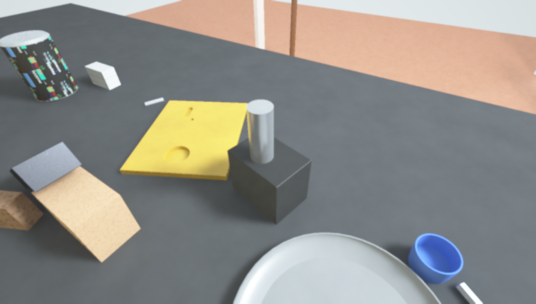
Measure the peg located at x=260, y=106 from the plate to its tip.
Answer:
6.2cm
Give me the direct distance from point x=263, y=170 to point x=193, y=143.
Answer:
16.5cm
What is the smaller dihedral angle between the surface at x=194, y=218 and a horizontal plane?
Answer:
0°
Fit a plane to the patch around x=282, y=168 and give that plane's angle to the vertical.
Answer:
90°
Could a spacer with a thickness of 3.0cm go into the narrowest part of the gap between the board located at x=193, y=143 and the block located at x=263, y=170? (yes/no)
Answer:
No
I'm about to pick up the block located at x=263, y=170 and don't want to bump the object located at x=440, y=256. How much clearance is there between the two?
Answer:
11.8cm
